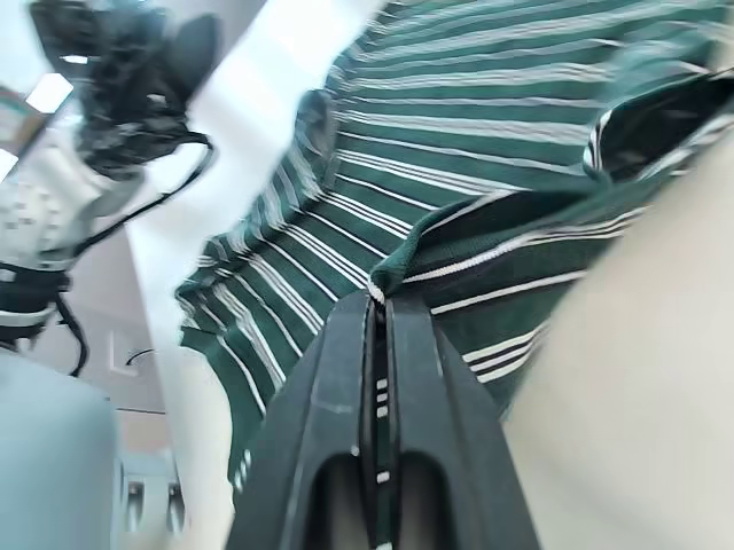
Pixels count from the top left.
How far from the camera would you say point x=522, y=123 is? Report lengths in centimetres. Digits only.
20.2
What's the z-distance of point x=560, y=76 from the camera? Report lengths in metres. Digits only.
0.202
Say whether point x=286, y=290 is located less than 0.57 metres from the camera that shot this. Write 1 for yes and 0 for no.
1
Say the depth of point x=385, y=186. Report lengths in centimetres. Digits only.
24.5
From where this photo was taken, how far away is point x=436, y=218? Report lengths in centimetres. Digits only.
11.6
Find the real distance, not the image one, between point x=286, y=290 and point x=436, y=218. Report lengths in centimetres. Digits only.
16.8
